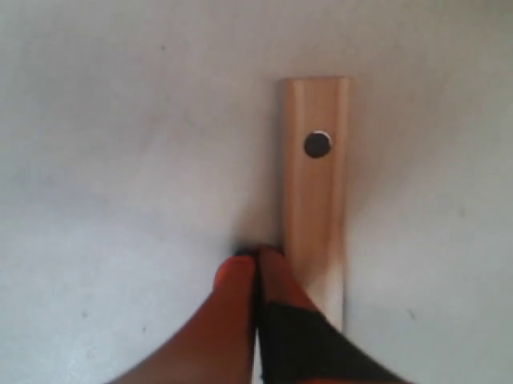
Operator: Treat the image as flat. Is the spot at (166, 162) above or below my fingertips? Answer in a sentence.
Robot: In the image, the spot at (166, 162) is above the fingertips.
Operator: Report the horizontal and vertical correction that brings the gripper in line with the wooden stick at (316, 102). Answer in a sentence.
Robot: Getting the TCP in line with the wooden stick at (316, 102) takes 1.3cm to the right and 5.5cm up.
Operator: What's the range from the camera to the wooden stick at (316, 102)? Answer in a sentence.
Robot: In this image, the depth of the wooden stick at (316, 102) is roughly 9.5cm.
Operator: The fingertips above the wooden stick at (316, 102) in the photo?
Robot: No.
